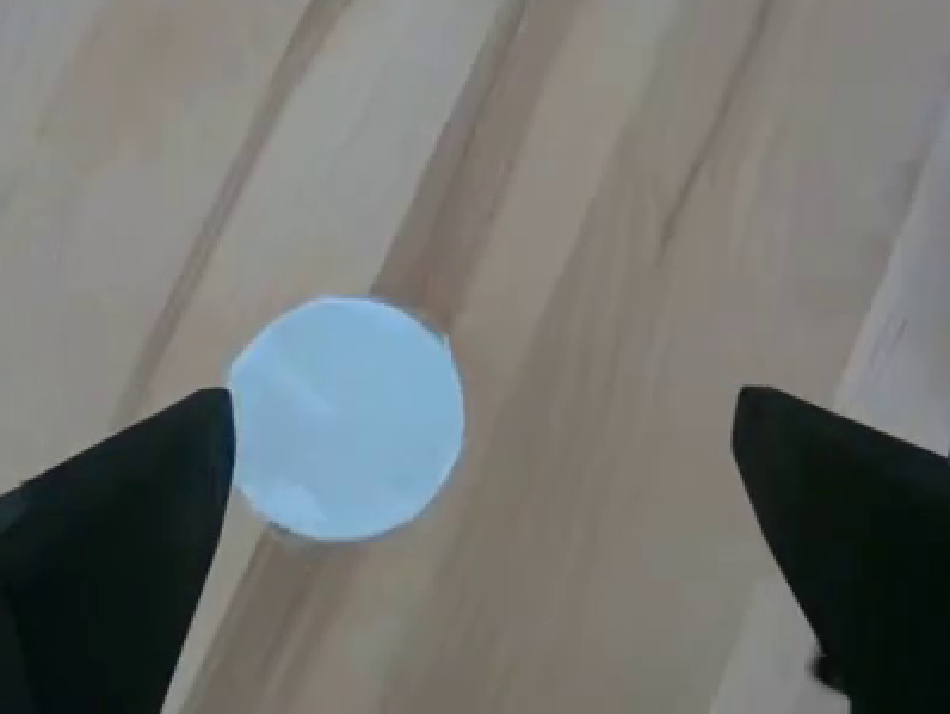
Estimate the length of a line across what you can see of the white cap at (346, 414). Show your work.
True size ≈ 4.5 cm
Opposite edges: (346, 297), (346, 540)
Size in the image = 540 - 297 = 243 px
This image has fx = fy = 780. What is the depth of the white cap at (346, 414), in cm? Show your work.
Depth = focal length · true size / size in the image = 780 · 4.5 / 243 = 14.4 cm
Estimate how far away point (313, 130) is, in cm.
20.8
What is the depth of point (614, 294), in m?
0.223
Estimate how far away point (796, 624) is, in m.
0.233
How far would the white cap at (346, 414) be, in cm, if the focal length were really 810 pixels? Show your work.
Depth = focal length · true size / size in the image = 810 · 4.5 / 243 = 15.0 cm
